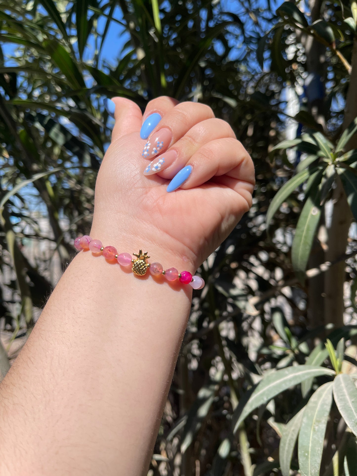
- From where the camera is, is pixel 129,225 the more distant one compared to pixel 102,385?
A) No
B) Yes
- B
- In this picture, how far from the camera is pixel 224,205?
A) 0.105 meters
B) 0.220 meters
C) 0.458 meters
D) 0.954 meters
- B
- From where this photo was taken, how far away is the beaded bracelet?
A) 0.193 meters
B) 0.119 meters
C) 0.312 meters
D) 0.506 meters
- A
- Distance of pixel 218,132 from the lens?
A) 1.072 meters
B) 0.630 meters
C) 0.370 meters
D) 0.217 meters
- D
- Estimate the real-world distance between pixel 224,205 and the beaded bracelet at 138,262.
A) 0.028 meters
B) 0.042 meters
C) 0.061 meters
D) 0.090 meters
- C
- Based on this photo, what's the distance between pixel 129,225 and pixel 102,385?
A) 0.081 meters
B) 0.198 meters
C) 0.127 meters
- A
